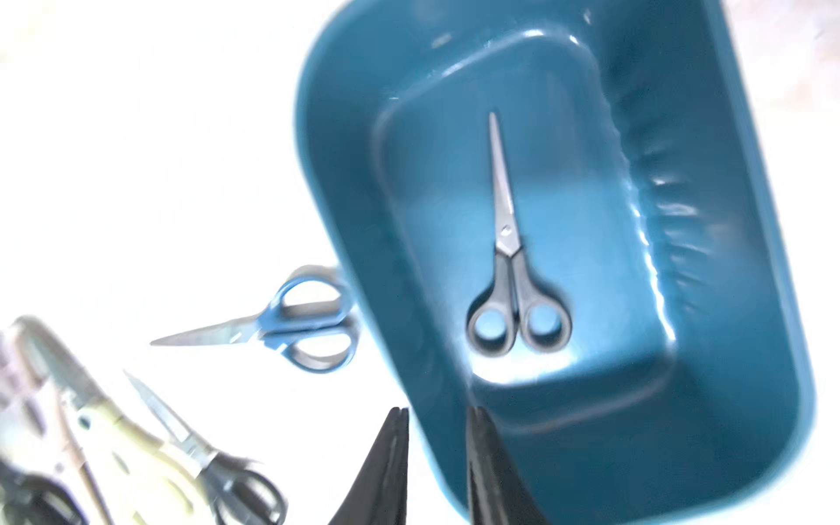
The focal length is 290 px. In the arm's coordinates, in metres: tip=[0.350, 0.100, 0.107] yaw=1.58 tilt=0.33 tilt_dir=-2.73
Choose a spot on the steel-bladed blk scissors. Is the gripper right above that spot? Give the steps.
Steel-bladed blk scissors: pixel (514, 299)
Spot straight below the gripper: (452, 314)
Gap right in the picture ≈ 0.038 m
Gap up in the picture ≈ 0.012 m
Picture right, in the arm's axes = (cos(yaw), sin(yaw)) = (cos(1.58), sin(1.58)) = (-0.009, 1.000)
Picture up, in the arm's axes = (-sin(yaw), cos(yaw)) = (-1.000, -0.009)
Move = gap right × picture right + gap up × picture up = 0.038 × (-0.009, 1.000) + 0.012 × (-1.000, -0.009) = (-0.012, 0.038) m
Goal = tip + move = (0.350, 0.100) + (-0.012, 0.038) = (0.338, 0.138) m
Length of the move = √((-0.012)² + 0.038²) = 0.040 m
Lined up (within 0.02 m)? 0.040 ≥ 0.02, so no
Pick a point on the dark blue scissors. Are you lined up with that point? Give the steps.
Dark blue scissors: pixel (284, 325)
Spot straight below the gripper: (452, 314)
Gap right in the picture ≈ -0.118 m
Gap up in the picture ≈ -0.013 m
Picture right, in the arm's axes = (cos(yaw), sin(yaw)) = (cos(1.58), sin(1.58)) = (-0.009, 1.000)
Picture up, in the arm's axes = (-sin(yaw), cos(yaw)) = (-1.000, -0.009)
Move = gap right × picture right + gap up × picture up = -0.118 × (-0.009, 1.000) + (-0.013) × (-1.000, -0.009) = (0.014, -0.118) m
Goal = tip + move = (0.350, 0.100) + (0.014, -0.118) = (0.364, -0.018) m
Length of the move = √(0.014² + (-0.118)²) = 0.119 m
Lined up (within 0.02 m)? 0.119 ≥ 0.02, so no
